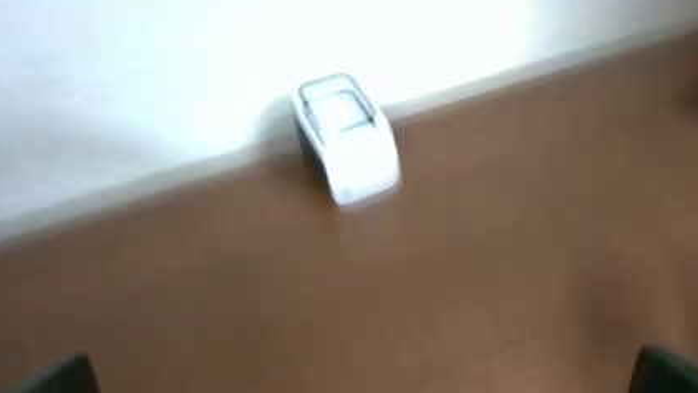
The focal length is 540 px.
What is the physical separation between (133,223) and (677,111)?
0.731m

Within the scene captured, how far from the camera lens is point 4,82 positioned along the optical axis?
1.809 feet

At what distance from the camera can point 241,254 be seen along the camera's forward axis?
22.92 inches

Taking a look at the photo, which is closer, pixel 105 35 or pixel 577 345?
pixel 577 345

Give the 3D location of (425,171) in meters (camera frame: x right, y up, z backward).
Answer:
(0.095, 0.031, -0.668)

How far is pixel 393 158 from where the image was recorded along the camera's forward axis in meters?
0.631

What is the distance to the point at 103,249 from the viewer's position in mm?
602

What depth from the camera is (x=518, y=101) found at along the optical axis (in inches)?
30.53

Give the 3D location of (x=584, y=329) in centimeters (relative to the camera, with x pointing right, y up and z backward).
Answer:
(21.2, -12.0, -47.8)

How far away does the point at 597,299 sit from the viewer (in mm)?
502

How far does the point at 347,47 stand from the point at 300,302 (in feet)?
1.098

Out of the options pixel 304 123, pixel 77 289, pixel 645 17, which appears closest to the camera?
pixel 77 289

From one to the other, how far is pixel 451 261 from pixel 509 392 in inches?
5.89

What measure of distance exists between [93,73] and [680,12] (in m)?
0.927

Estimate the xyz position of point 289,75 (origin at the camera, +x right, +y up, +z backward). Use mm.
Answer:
(-74, 151, -672)

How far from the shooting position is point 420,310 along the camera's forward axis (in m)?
0.508

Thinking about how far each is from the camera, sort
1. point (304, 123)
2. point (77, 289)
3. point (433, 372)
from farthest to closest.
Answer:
point (304, 123), point (77, 289), point (433, 372)

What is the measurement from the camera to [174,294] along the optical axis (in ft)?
1.792

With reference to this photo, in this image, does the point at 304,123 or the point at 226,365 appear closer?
the point at 226,365

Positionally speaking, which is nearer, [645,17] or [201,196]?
[201,196]

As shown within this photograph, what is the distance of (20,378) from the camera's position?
0.485 metres

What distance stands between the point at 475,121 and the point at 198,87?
14.49 inches

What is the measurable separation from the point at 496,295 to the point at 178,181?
41.1 cm
